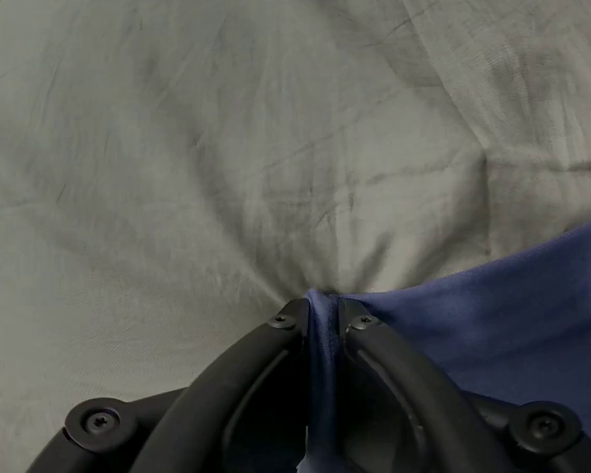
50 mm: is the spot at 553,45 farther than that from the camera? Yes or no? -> yes
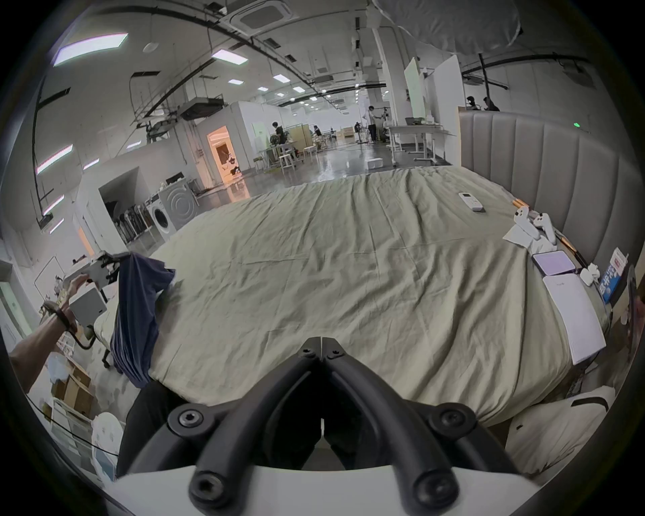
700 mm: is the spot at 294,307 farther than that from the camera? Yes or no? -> no
